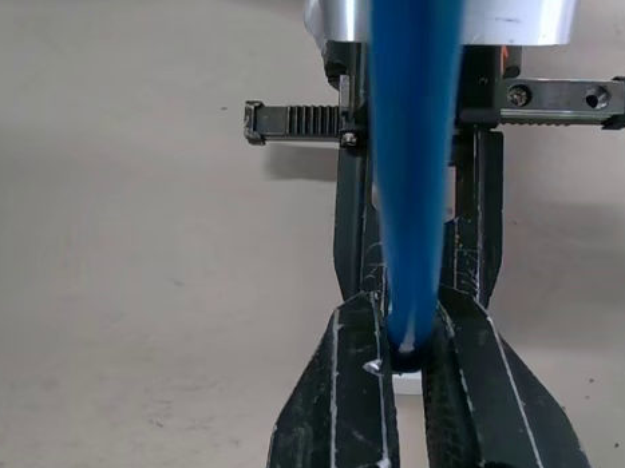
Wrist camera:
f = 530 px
(1) How far is point 343,316 located from point 598,203? Measure in cm. Return JSON.
Solution: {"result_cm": 13.1}
(2) Quick one: point 55,8 or point 598,203, which is farther out from the camera? Return JSON.
Solution: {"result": "point 55,8"}
(3) How far back from the lens is point 465,197? Measure in cm. Return JSON.
Solution: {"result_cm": 13.7}
(4) So which is further, point 301,112 or point 343,316? Return JSON.
Solution: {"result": "point 301,112"}
(5) the camera and point 170,79 more than 10 centimeters apart? Return JSON.
Solution: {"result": true}
(6) Depth estimate for point 190,8, please. Measure in cm. Return JSON.
Solution: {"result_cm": 20.8}
